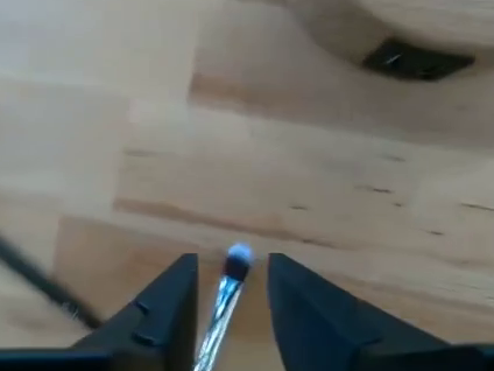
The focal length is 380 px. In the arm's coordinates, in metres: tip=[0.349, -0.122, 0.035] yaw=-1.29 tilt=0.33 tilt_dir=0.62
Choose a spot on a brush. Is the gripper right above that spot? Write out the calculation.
Brush: at (221, 306)
Going straight down, the gripper lands at: (242, 243)
Error right in the image ≈ -0.008 m
Error up in the image ≈ -0.025 m
Image right, in the arm's axes = (cos(yaw), sin(yaw)) = (cos(-1.29), sin(-1.29)) = (0.277, -0.961)
Image up, in the arm's axes = (-sin(yaw), cos(yaw)) = (0.961, 0.277)
Move = error right × image right + error up × image up = -0.008 × (0.277, -0.961) + (-0.025) × (0.961, 0.277) = (-0.026, 0.001) m
Target = tip + move = (0.349, -0.122) + (-0.026, 0.001) = (0.323, -0.121) m
Distance to move = √((-0.026)² + 0.001²) = 0.026 m
Lined up (within 0.02 m)? 0.026 ≥ 0.02, so no
